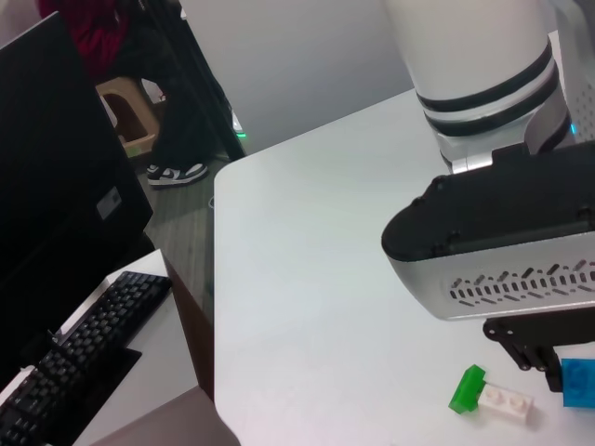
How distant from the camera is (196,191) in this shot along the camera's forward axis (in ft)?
7.256

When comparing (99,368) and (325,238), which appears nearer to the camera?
(325,238)

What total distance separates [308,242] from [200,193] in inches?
65.63

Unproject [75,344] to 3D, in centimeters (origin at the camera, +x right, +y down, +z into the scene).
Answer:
(-34.6, 18.0, 86.7)

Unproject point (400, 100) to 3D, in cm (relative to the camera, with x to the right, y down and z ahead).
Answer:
(12.4, -16.0, 71.9)

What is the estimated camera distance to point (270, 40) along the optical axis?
0.763m

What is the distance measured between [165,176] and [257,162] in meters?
1.700

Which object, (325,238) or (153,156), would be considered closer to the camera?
(325,238)

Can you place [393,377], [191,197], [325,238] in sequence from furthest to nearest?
[191,197] → [325,238] → [393,377]

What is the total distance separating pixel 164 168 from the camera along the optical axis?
2383mm

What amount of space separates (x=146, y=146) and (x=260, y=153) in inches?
71.16

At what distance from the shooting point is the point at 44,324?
77.6 centimetres

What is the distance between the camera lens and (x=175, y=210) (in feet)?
7.085

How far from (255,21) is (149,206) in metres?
0.349

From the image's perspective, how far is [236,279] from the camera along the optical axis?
57.2 centimetres

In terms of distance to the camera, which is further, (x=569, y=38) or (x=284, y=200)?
(x=284, y=200)

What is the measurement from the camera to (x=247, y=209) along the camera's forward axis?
658 millimetres

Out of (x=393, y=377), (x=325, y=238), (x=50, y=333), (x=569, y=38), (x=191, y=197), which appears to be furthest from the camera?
(x=191, y=197)

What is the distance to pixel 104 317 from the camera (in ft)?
2.928

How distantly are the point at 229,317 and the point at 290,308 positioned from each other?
63mm

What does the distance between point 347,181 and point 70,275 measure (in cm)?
42.9

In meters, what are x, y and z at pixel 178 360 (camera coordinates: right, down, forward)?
(-0.180, 0.193, 0.815)

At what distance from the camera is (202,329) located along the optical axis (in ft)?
3.361
